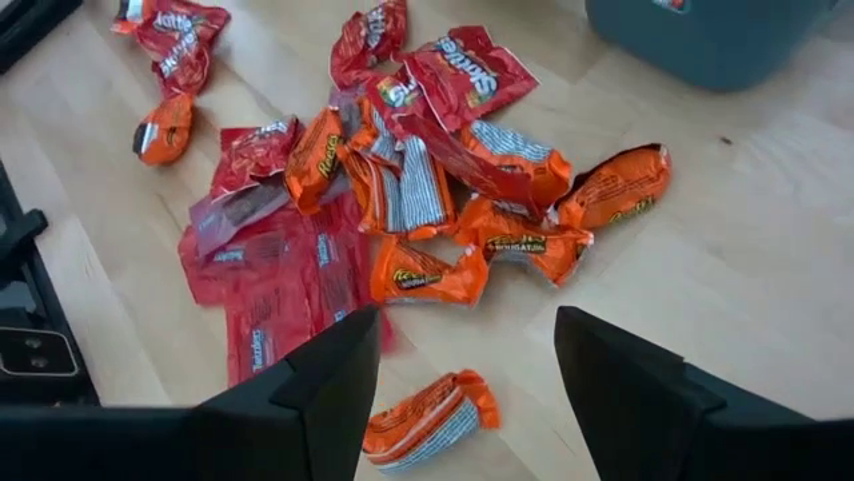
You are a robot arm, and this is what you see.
The gripper must shift which way to line up with the teal bin @ [718, 42], left or right? Answer in a sentence.
Answer:
From the hand's current position, the teal bin @ [718, 42] is to the right.
Fingertips to the red candy packet @ [473, 78], what's the distance in inches? Answer in a sentence.
Answer:
The distance from the fingertips to the red candy packet @ [473, 78] is 8.5 in.
Compared with the jaws, is the orange candy @ [414, 278] on the left or the right? Answer in a sentence.
Answer:
In this image, the orange candy @ [414, 278] sits on the gripper's left.
on the wrist cam picture how far up or down is the teal bin @ [718, 42] from where the fingers aim
I need it in inches. Answer in a sentence.
Answer:
To bring the jaws onto the teal bin @ [718, 42] vertically in the wrist view, the gripper should travel 2.9 in up.
Along the tool's pointing axis, how far past the tip is the orange candy @ [414, 278] in inches? Answer in a sentence.
Answer:
Moving straight along its axis, the tool tip reaches the level of the orange candy @ [414, 278] after 4.5 in.
